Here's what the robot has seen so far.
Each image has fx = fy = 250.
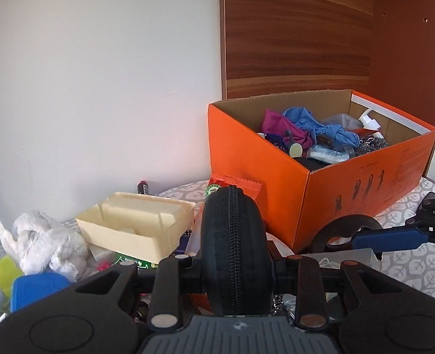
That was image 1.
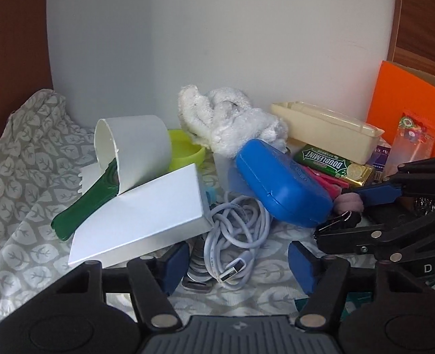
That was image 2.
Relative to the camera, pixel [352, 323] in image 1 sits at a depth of 0.053m.
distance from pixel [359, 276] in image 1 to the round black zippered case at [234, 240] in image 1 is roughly 0.051m
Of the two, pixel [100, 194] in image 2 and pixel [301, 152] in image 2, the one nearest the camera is pixel [100, 194] in image 2.
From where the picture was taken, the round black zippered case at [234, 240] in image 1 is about 0.102m away.
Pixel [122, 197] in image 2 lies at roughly 0.152m from the camera.
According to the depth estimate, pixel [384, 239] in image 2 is 0.124m from the camera.
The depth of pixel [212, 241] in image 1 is 0.104m.
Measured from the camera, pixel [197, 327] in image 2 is 0.059m away.
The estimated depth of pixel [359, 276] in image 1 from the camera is 0.078m.
